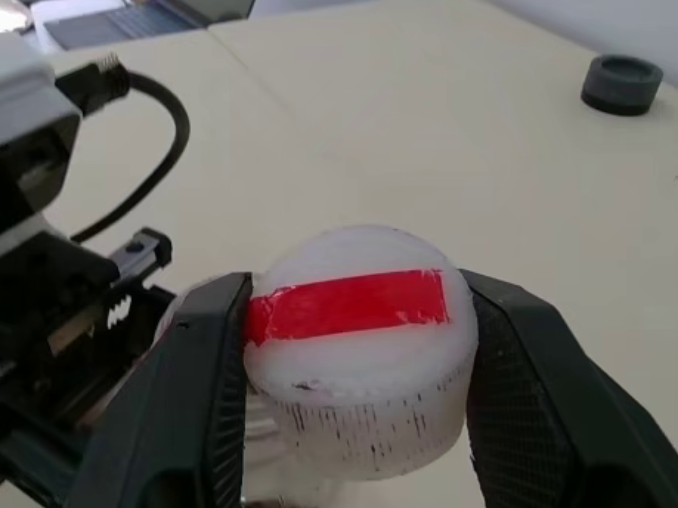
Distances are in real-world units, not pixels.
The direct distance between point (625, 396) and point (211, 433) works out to 5 centimeters.
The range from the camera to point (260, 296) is 9 centimeters.
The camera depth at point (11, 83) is 13 centimeters.
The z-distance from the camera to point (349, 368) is 8 centimeters.
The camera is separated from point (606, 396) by 7 centimeters.
